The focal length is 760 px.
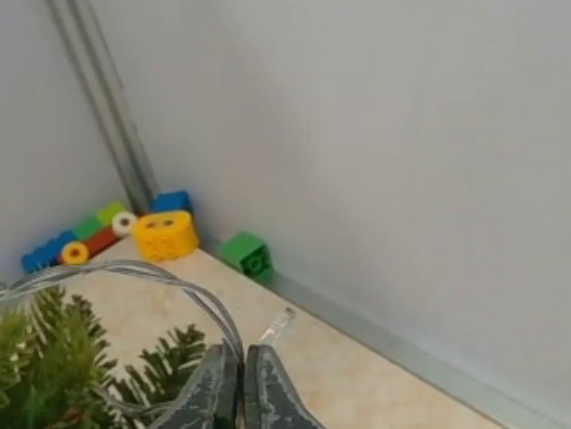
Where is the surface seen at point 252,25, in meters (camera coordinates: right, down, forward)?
(-0.025, -0.138, 0.565)

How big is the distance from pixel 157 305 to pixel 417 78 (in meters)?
0.35

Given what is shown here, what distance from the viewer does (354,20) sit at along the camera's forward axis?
48.1cm

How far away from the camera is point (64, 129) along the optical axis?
80.5 centimetres

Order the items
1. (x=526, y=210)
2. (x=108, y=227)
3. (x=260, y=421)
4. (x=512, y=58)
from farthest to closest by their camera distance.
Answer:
1. (x=108, y=227)
2. (x=526, y=210)
3. (x=512, y=58)
4. (x=260, y=421)

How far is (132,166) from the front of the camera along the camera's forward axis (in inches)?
33.30

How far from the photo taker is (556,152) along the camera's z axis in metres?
0.41

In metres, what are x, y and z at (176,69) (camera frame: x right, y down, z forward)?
(-0.098, -0.129, 0.688)

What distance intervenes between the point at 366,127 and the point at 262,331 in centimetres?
21.0

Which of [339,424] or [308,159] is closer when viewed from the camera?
[339,424]

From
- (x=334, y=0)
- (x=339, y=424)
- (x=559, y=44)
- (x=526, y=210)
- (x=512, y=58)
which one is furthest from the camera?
(x=339, y=424)

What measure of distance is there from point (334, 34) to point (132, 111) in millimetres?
360

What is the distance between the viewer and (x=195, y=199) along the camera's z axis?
0.80 m

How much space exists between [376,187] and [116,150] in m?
0.38

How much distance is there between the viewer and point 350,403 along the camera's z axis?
1.812 feet

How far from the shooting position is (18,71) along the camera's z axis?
2.479 ft

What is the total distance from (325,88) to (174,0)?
0.571ft

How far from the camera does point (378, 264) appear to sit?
0.60m

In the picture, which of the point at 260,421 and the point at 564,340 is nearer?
the point at 260,421

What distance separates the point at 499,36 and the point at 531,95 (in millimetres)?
35

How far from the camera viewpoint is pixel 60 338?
0.18 m

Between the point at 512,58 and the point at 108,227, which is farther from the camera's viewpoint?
the point at 108,227

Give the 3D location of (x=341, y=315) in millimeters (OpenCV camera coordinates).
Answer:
(48, 87, 648)
